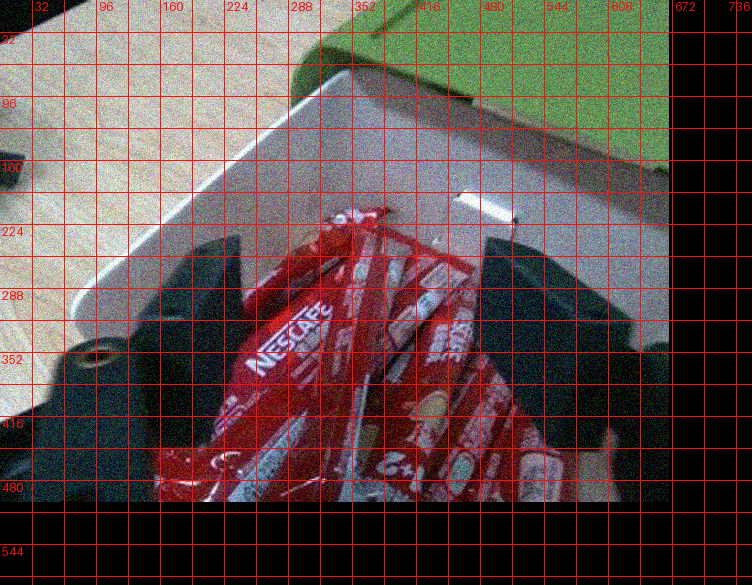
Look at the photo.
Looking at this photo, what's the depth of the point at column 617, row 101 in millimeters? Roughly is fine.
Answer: 139 mm
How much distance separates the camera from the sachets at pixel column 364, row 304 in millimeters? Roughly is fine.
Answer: 147 mm
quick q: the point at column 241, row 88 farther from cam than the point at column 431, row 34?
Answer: Yes
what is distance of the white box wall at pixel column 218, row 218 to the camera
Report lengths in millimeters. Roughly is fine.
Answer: 148 mm
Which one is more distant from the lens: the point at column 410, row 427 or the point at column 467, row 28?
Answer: The point at column 467, row 28
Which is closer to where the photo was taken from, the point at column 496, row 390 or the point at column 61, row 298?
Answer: The point at column 496, row 390
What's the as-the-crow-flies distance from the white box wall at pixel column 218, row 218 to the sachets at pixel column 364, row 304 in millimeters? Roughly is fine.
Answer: 55 mm
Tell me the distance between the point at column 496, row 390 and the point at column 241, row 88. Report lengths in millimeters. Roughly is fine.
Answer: 301 mm
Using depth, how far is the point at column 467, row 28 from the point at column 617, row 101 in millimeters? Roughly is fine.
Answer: 59 mm
